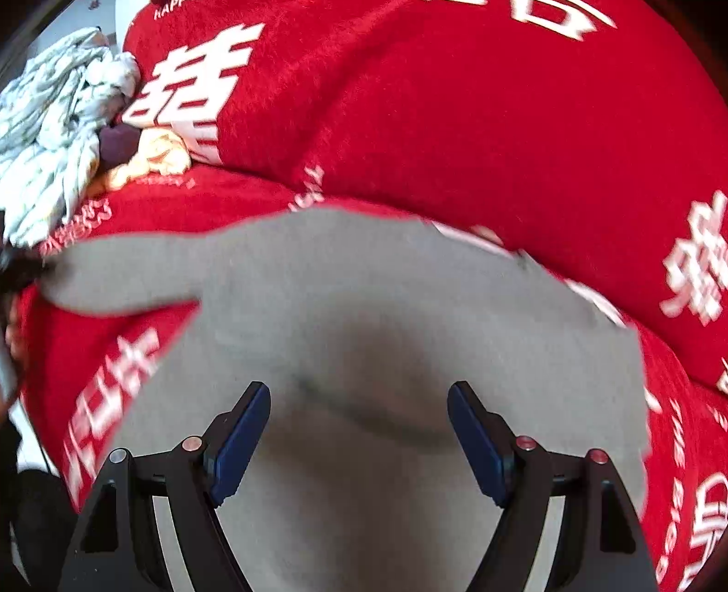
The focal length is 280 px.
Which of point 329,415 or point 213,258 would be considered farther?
point 213,258

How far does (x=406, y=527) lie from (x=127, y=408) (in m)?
0.202

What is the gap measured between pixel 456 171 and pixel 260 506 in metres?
0.344

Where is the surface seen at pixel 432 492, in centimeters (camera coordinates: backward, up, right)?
(-12.9, -11.0, 4.0)

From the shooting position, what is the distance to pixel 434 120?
0.851 feet

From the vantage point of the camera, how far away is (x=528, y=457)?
0.062 metres

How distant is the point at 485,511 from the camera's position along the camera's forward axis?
0.119 m

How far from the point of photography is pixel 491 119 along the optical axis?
0.233m

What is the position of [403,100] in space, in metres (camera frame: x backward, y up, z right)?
(-0.262, 0.220, 0.045)

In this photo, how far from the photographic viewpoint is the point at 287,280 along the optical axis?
0.234m

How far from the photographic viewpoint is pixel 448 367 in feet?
0.597

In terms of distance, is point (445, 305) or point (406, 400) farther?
point (445, 305)

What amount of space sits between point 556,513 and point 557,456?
0.402 feet

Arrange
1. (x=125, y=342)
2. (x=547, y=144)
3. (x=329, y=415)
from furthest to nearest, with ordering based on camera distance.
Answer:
(x=547, y=144) → (x=125, y=342) → (x=329, y=415)

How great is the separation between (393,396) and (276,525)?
10.4cm

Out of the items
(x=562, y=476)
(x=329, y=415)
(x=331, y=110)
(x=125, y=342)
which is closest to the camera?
(x=562, y=476)

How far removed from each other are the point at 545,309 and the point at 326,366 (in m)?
0.224

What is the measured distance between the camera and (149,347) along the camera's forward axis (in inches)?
7.40

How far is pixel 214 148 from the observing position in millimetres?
375

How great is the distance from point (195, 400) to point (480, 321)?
219 millimetres

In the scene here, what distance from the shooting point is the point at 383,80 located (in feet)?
0.852

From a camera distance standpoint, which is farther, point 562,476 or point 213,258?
point 213,258

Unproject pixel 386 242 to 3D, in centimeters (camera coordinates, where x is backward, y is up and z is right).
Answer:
(-29.2, 5.6, 2.3)
